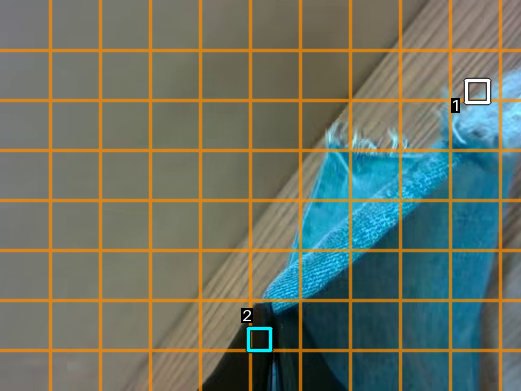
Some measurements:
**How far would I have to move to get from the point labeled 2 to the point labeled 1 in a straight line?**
10.3 in

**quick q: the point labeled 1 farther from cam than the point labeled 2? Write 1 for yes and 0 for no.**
1

